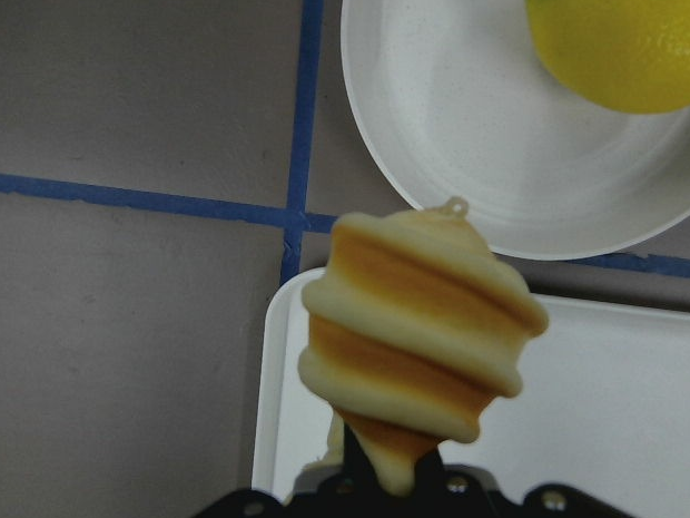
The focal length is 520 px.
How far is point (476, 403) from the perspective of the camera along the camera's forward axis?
119mm

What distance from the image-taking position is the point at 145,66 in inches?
10.21

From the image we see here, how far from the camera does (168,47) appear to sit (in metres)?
0.256

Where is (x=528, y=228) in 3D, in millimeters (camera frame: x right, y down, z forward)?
(91, -15, 258)

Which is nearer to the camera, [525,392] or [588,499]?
[588,499]

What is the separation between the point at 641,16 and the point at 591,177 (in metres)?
0.092

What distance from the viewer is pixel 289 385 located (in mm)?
297

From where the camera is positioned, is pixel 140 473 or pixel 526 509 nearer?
pixel 526 509

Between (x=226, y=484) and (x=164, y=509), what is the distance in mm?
45

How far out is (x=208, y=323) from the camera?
0.292 metres

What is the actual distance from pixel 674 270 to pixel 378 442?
9.14 inches

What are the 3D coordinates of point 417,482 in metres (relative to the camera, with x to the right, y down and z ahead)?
(0.017, 0.052, 0.120)

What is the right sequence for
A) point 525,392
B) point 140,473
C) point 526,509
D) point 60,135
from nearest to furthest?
point 526,509 → point 60,135 → point 525,392 → point 140,473

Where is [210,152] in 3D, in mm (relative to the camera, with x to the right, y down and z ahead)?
(-69, -55, 269)

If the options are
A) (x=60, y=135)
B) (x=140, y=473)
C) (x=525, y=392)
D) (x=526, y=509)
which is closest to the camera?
(x=526, y=509)

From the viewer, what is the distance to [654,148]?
25.1 centimetres

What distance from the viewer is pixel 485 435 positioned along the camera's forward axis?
299 millimetres

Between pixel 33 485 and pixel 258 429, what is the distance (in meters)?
0.157

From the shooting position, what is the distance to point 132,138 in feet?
0.880

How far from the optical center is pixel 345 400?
0.114m

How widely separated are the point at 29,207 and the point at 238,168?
4.61 inches

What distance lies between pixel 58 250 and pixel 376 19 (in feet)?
0.681

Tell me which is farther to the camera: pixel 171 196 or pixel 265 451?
pixel 265 451
